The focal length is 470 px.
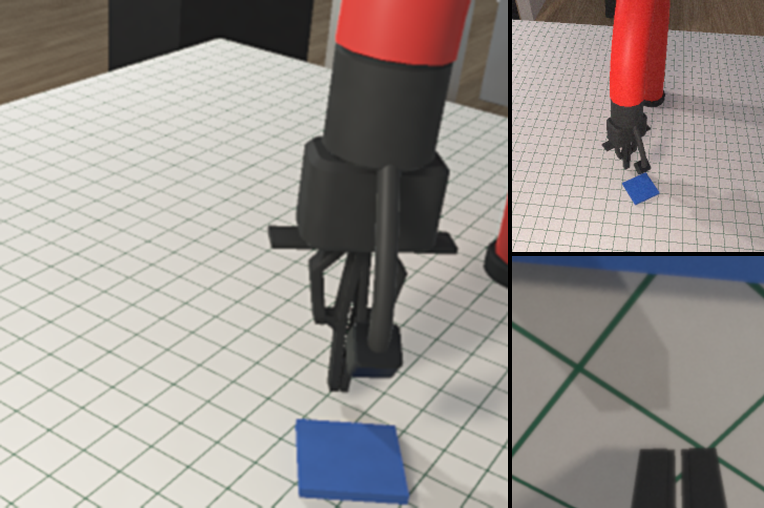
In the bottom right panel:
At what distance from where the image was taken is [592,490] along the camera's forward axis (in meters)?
0.105

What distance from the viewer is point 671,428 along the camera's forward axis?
9.6 centimetres

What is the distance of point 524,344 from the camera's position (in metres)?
0.088

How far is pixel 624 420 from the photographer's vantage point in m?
0.095

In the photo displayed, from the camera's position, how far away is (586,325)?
8.5cm
